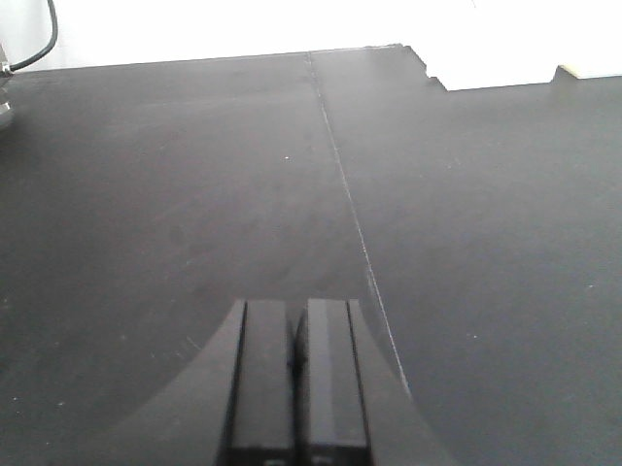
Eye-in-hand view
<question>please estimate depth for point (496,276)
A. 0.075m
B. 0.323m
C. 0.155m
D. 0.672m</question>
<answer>B</answer>
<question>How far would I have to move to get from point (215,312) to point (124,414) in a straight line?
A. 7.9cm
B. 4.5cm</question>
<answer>A</answer>
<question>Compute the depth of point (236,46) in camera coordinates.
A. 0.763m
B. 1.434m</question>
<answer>A</answer>
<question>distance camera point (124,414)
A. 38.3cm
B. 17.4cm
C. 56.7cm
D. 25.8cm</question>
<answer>D</answer>
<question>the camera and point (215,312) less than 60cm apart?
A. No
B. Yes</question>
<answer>B</answer>
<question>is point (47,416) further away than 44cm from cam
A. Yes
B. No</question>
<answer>B</answer>
